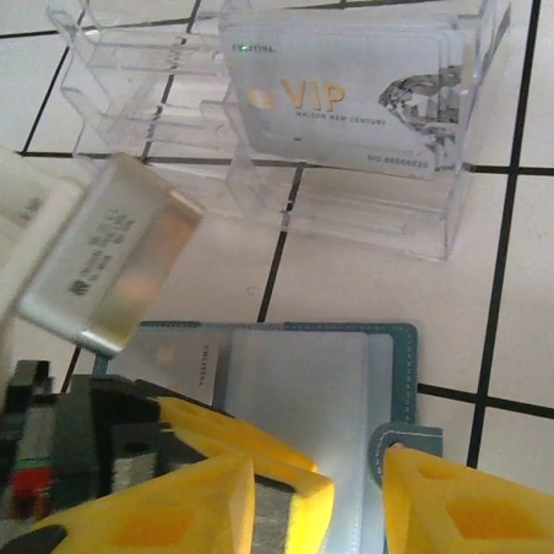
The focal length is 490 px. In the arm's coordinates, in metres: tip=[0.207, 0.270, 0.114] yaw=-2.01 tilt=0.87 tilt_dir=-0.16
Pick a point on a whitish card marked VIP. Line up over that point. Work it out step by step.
Whitish card marked VIP: pixel (343, 92)
Spot straight below the gripper: (402, 479)
Offset right in the image ≈ -0.001 m
Offset up in the image ≈ 0.136 m
Image right, in the arm's axes = (cos(yaw), sin(yaw)) = (cos(-2.01), sin(-2.01)) = (-0.425, -0.905)
Image up, in the arm's axes = (-sin(yaw), cos(yaw)) = (0.905, -0.425)
Move = offset right · image right + offset up · image up = -0.001 · (-0.425, -0.905) + 0.136 · (0.905, -0.425) = (0.124, -0.057) m
Target = tip + move = (0.207, 0.270) + (0.124, -0.057) = (0.331, 0.213) m
Distance to move = √(0.124² + (-0.057)²) = 0.136 m
Lined up before the move (within 0.02 m)? 0.136 ≥ 0.02, so no
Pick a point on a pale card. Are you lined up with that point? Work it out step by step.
Pale card: pixel (186, 365)
Spot straight below the gripper: (402, 479)
Offset right in the image ≈ -0.092 m
Offset up in the image ≈ 0.050 m
Image right, in the arm's axes = (cos(yaw), sin(yaw)) = (cos(-2.01), sin(-2.01)) = (-0.425, -0.905)
Image up, in the arm's axes = (-sin(yaw), cos(yaw)) = (0.905, -0.425)
Move = offset right · image right + offset up · image up = -0.092 · (-0.425, -0.905) + 0.050 · (0.905, -0.425) = (0.084, 0.062) m
Target = tip + move = (0.207, 0.270) + (0.084, 0.062) = (0.291, 0.332) m
Distance to move = √(0.084² + 0.062²) = 0.104 m
Lined up (within 0.02 m)? 0.104 ≥ 0.02, so no
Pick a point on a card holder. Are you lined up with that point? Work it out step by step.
Card holder: pixel (282, 351)
Spot straight below the gripper: (402, 479)
Offset right in the image ≈ -0.046 m
Offset up in the image ≈ 0.053 m
Image right, in the arm's axes = (cos(yaw), sin(yaw)) = (cos(-2.01), sin(-2.01)) = (-0.425, -0.905)
Image up, in the arm's axes = (-sin(yaw), cos(yaw)) = (0.905, -0.425)
Move = offset right · image right + offset up · image up = -0.046 · (-0.425, -0.905) + 0.053 · (0.905, -0.425) = (0.068, 0.019) m
Target = tip + move = (0.207, 0.270) + (0.068, 0.019) = (0.275, 0.289) m
Distance to move = √(0.068² + 0.019²) = 0.071 m
Lined up (within 0.02 m)? 0.071 ≥ 0.02, so no
